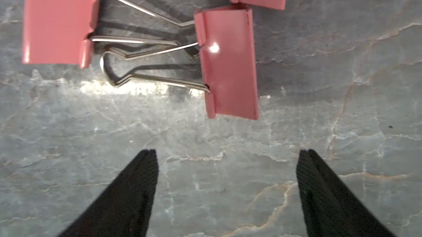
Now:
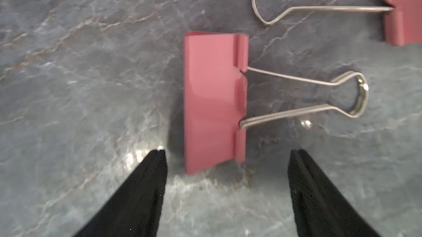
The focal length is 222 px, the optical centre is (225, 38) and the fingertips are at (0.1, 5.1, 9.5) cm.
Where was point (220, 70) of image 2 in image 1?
out of view
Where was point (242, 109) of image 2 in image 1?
[92, 25]
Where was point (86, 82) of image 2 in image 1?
out of view
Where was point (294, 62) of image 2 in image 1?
out of view
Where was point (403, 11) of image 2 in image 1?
out of view
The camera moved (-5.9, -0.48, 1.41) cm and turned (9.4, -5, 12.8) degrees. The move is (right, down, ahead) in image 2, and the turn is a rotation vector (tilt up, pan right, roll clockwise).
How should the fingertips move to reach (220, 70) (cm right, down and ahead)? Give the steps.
In image 1: out of view, so can't triangulate
Depth ≈ 8.5 cm
Right of the camera = (x - centre x) · depth / focal length = (220 - 225) · 8.5 / 222 = -0.2 cm
Down from the camera = (y - centre y) · depth / focal length = (70 - 38) · 8.5 / 222 = 1.2 cm
Offset = (right, down, depth) - fingertips = (-0.2, 1.2, 8.5) - (0.1, 5.1, 9.5) = (-0.3, -3.9, -1.0) cm
Between the fingers? no
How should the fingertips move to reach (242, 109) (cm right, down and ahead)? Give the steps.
In image 1: (92, 25)
Lens distortion: small
Without the rotation = (92, 25) rotated by (-9.4, 5, -12.8) degrees = (120, 88)
Shift in x = 120 - 242 = -122 px
Pixels from centre = 120 - 225 = -105 px
Depth = (focal length · move right - pixels from centre · move ahead) / shift = (222 · (-5.9) - (-105) · 1.41) / (-122) = (-1309.8 - (-148.05)) / (-122) = -1161.75 / (-122) = 9.5 cm
Right of the camera ≈ 0.8 cm
Down from the camera ≈ 2.8 cm
Offset = (right, down, depth) - fingertips = (0.8, 2.8, 9.5) - (0.1, 5.1, 9.5) = (0.7, -2.3, 0.0) cm
Between the fingers? no
